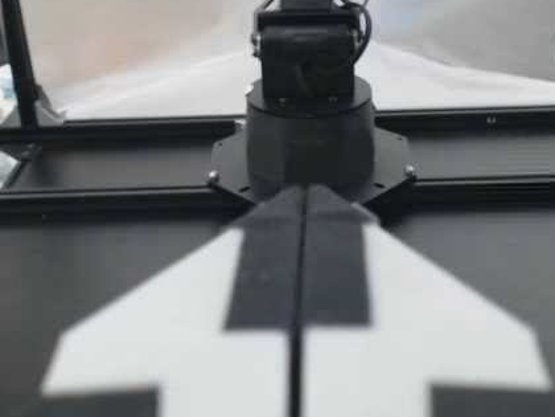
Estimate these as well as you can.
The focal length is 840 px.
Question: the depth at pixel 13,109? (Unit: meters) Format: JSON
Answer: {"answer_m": 0.983}

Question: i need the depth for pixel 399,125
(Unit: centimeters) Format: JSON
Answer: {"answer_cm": 91.3}

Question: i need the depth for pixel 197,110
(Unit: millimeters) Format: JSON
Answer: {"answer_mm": 973}

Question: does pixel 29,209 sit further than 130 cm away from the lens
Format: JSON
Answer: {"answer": false}

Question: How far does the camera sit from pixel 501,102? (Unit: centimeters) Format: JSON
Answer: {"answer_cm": 96.9}

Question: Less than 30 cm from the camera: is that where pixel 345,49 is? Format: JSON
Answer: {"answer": false}

